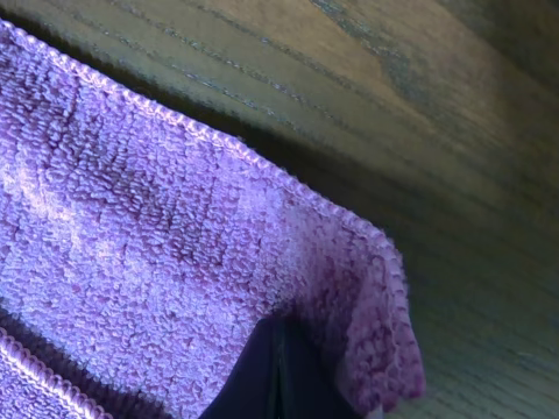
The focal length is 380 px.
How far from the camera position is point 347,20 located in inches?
3.30

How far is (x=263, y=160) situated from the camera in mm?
86

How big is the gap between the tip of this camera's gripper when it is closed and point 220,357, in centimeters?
1.4

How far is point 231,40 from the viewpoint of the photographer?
3.38 inches

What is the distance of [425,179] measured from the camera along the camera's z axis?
0.09 meters

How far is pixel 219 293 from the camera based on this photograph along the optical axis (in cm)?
9.4

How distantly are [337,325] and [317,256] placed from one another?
0.02m

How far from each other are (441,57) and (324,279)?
5.7 centimetres

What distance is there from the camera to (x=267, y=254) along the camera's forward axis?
0.09m

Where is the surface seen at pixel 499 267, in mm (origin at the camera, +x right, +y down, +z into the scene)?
(53, 14, 92)

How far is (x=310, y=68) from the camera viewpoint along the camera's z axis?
0.09 metres

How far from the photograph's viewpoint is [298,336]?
0.08 meters

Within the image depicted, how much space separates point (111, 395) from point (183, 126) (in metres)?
0.07

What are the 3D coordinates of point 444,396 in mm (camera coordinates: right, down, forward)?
(43, 49, 98)

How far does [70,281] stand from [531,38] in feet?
0.41

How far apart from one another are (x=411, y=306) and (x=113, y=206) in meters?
0.08

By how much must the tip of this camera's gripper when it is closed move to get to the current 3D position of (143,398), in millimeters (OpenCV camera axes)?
(-35, 16, 6)

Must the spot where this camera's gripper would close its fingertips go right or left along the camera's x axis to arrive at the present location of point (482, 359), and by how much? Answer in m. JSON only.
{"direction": "right", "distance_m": 0.053}

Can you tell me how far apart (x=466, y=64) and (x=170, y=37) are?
6.7cm

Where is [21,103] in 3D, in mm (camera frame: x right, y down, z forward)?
(-62, -25, 88)

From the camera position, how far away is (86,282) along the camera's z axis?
0.314 feet
